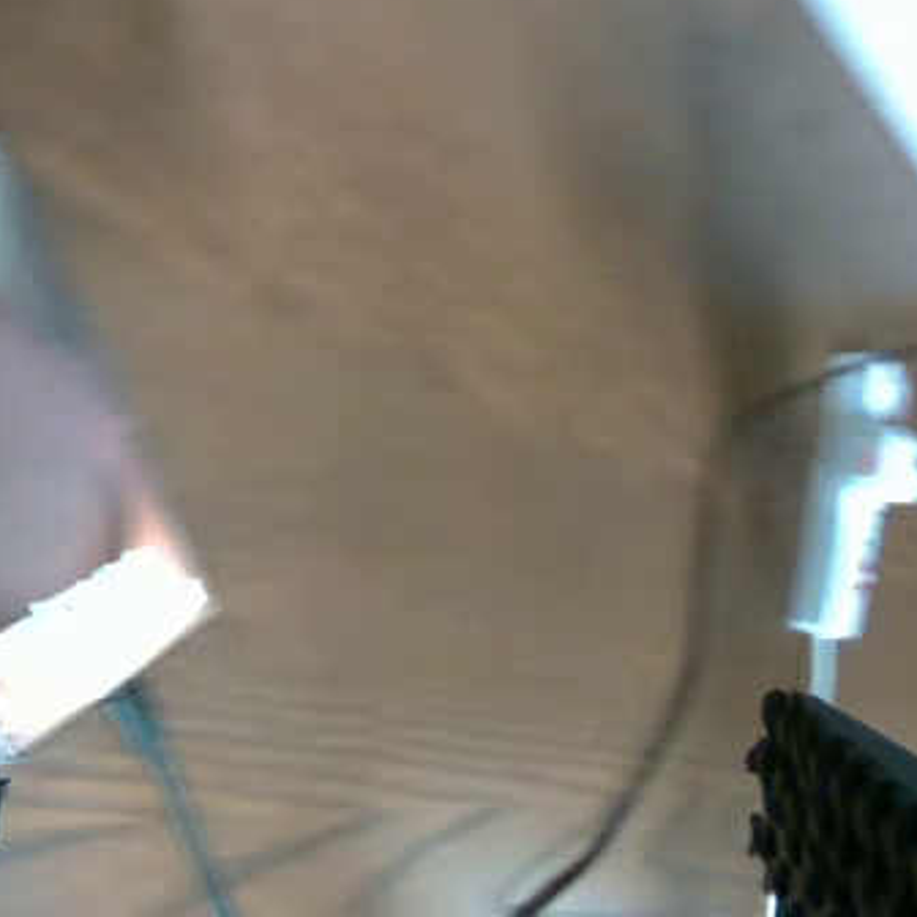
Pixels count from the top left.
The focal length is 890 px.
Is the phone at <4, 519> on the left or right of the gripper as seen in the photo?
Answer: With the gripper as reference, the phone at <4, 519> sits to the left.
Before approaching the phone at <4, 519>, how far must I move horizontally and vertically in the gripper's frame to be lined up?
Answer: To center the phone at <4, 519> on the tool axis, the gripper moves 4.3 inches left and 2.4 inches down.
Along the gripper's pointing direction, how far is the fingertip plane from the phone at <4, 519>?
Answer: Depth-wise, along the approach, the phone at <4, 519> lies in front of the fingers by 5.6 inches.
